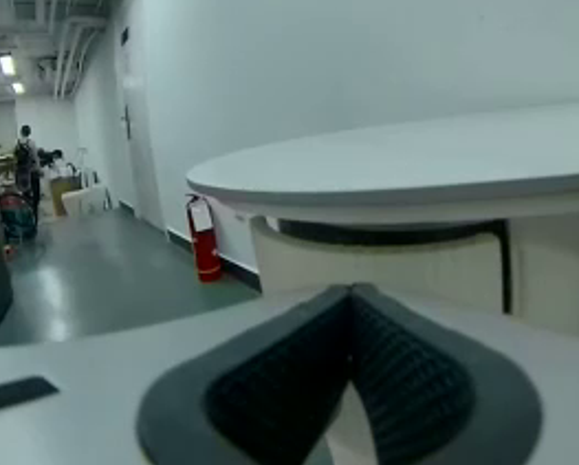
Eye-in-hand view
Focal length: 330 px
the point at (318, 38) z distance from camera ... 36 in
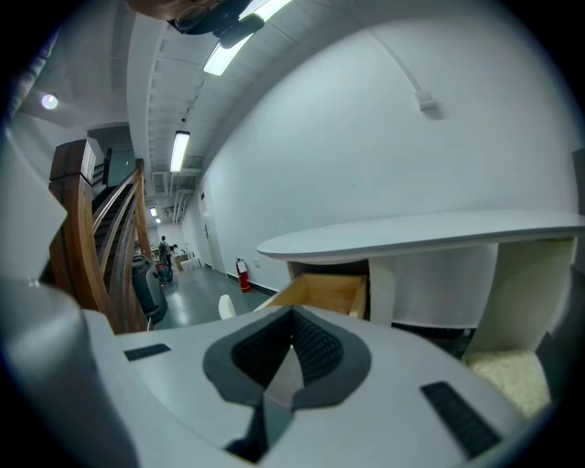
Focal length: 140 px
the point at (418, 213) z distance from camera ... 21 in
